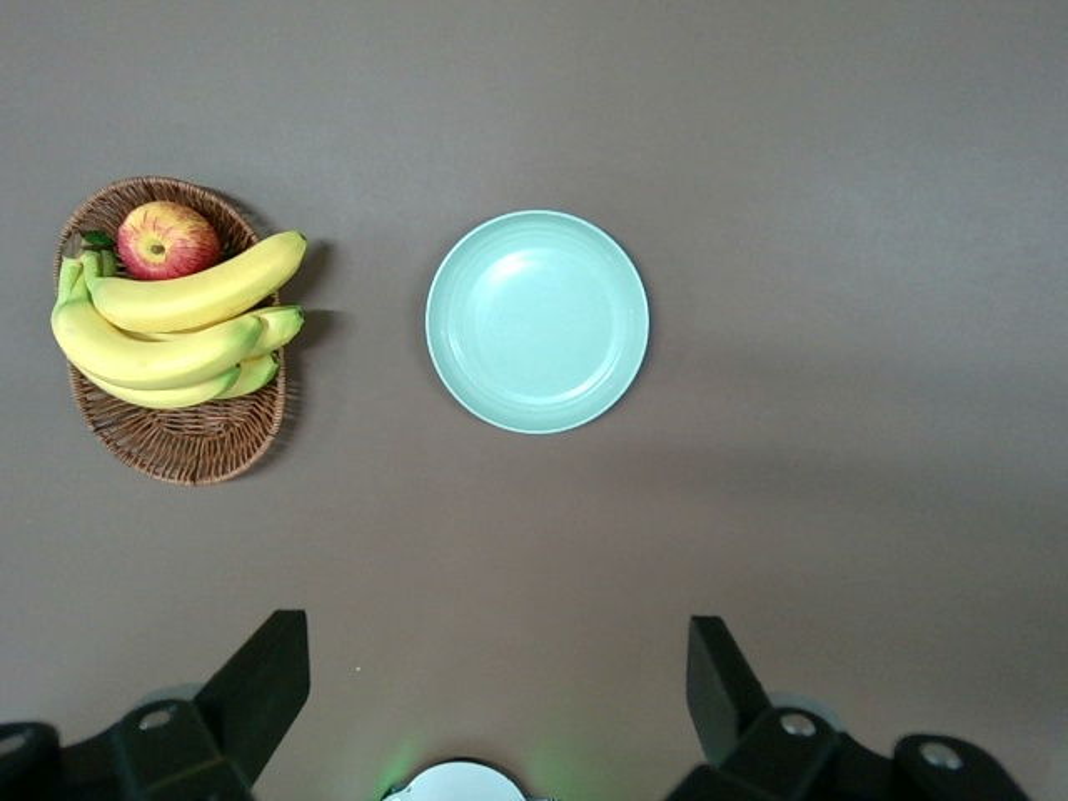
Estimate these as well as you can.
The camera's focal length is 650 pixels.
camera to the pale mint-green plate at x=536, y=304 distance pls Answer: 593 millimetres.
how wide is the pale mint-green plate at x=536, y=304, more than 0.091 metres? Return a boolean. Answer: true
